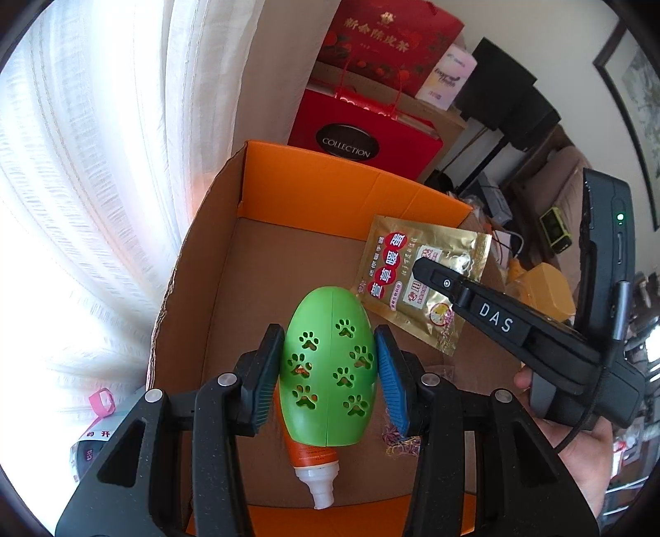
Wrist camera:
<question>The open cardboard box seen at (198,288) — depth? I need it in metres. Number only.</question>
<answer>0.155</answer>
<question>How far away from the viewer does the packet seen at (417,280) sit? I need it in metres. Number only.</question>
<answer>0.192</answer>
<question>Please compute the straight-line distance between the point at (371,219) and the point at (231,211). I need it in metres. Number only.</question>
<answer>0.138</answer>
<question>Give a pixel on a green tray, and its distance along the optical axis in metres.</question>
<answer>Not in view</answer>
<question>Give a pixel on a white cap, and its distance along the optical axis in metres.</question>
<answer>(317,470), 0.138 meters</answer>
